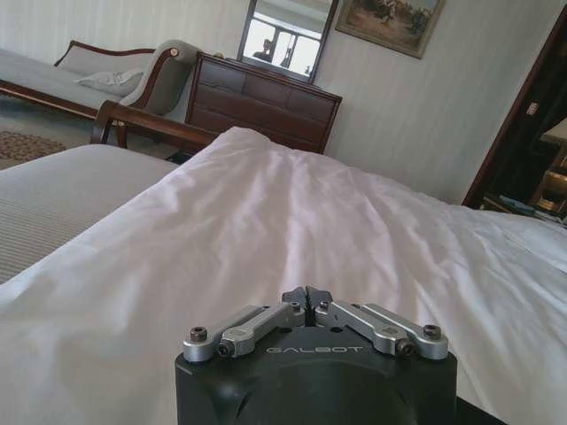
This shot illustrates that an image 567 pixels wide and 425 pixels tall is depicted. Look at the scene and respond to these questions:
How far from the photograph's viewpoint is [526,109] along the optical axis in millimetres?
3042

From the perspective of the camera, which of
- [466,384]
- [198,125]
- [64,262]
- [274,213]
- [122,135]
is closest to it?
[64,262]

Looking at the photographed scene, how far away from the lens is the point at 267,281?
45.0 cm

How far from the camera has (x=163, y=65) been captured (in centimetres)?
244.3

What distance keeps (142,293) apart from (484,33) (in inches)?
142.68

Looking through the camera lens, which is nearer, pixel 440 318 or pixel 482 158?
pixel 440 318

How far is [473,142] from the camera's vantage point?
3.295 m

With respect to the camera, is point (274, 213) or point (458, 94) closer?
point (274, 213)

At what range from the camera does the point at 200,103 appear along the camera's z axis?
276.1 cm

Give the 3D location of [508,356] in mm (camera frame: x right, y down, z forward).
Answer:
(295, 184, 460)

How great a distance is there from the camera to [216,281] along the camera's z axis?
0.408 metres

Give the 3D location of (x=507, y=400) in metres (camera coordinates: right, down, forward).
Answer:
(0.240, 0.198, 0.375)

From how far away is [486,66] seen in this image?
3.069 metres

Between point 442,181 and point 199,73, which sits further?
point 442,181

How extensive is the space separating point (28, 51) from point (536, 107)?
175.41 inches

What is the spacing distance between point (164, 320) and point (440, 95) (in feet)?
11.307

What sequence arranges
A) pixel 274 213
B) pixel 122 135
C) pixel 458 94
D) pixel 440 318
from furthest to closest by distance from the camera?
pixel 458 94 > pixel 122 135 > pixel 274 213 > pixel 440 318

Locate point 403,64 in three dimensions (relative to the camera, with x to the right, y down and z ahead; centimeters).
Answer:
(105.0, -135.8, 308.1)

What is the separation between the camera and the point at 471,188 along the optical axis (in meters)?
3.359

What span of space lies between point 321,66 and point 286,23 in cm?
46.0

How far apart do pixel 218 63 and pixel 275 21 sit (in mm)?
708

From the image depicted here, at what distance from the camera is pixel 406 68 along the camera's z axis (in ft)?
10.153

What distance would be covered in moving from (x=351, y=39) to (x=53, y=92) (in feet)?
7.830
